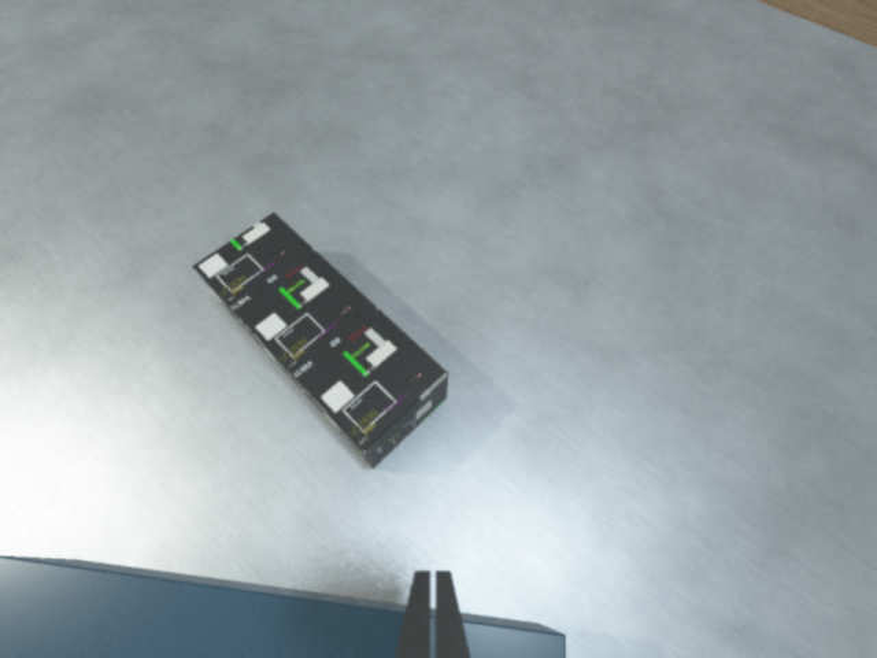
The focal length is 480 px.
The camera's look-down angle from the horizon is 63 deg.
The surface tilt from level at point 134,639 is 0 deg.
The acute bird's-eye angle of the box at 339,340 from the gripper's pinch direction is 45 deg.
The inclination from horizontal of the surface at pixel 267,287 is 0 deg.
